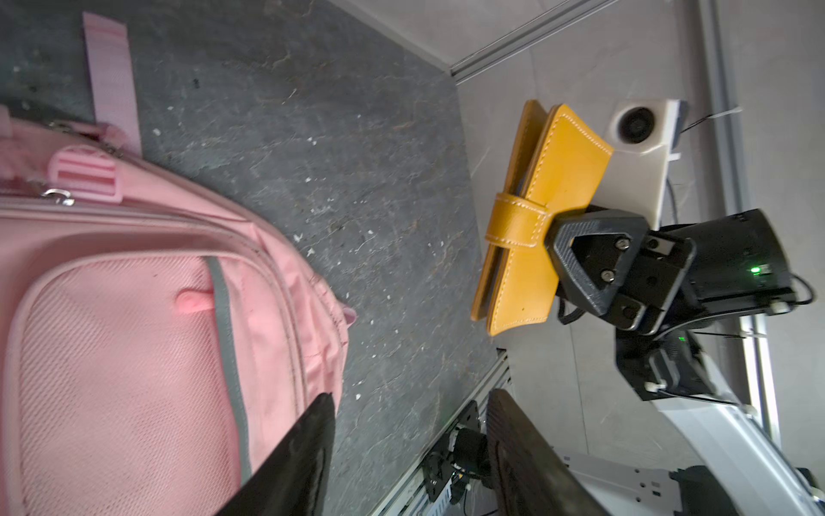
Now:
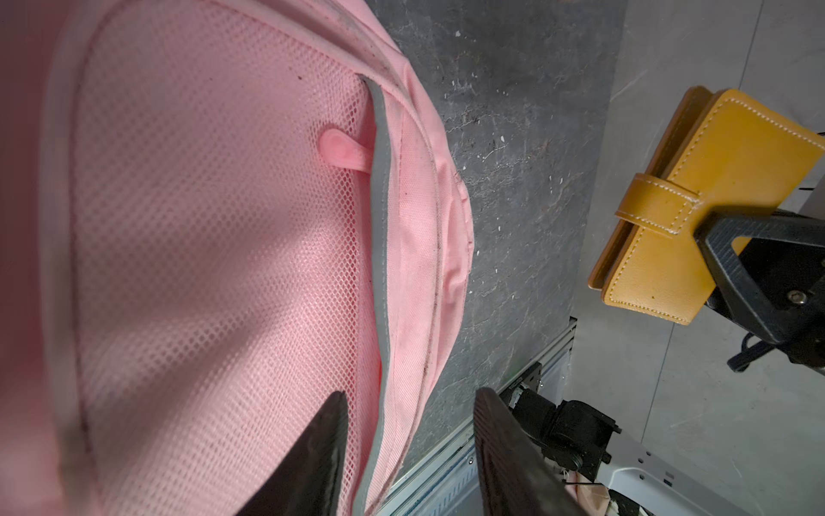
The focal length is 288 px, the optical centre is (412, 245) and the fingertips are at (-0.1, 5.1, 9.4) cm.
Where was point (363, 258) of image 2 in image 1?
[219, 361]
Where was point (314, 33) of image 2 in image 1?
[162, 249]
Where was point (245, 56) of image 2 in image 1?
[118, 277]
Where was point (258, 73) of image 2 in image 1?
[125, 284]
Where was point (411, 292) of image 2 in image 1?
[269, 374]
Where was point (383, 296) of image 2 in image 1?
[235, 382]
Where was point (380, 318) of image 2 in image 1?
[234, 398]
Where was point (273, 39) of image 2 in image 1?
[135, 263]
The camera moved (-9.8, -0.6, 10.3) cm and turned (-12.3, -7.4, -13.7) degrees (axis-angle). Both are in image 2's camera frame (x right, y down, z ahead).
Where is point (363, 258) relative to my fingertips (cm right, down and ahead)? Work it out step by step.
In image 1: (219, 361)
Lens distortion: small
Without the rotation = (219, 361) rotated by (12.3, 7.4, 13.7) degrees = (263, 250)
Shift in x = 263 - 363 = -100 px
Pixels from centre = 263 - 412 = -149 px
Depth = (focal length × move right - pixels from centre × move ahead) / shift = (288 × (-9.8) - (-149) × 10.3) / (-100) = (-2822.4 - (-1534.7)) / (-100) = -1287.7 / (-100) = 12.9 cm
Right of the camera = (x - centre x) × depth / focal length = (363 - 412) × 12.9 / 288 = -2.2 cm
Down from the camera = (y - centre y) × depth / focal length = (258 - 245) × 12.9 / 288 = 0.6 cm
From the fingertips = (right, down, depth) - fingertips = (-2.2, 0.6, 12.9) - (-0.1, 5.1, 9.4) = (-2.1, -4.5, 3.5) cm
Between the fingers? no
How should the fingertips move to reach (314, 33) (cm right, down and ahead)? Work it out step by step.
In image 1: (162, 249)
Lens distortion: small, but non-square pixels can throw off triangulation
Estimated depth ≈ 10.4 cm
Right of the camera ≈ -3.5 cm
Down from the camera ≈ -7.2 cm
From the fingertips = (right, down, depth) - fingertips = (-3.5, -7.2, 10.4) - (-0.1, 5.1, 9.4) = (-3.4, -12.3, 1.0) cm
Between the fingers? no
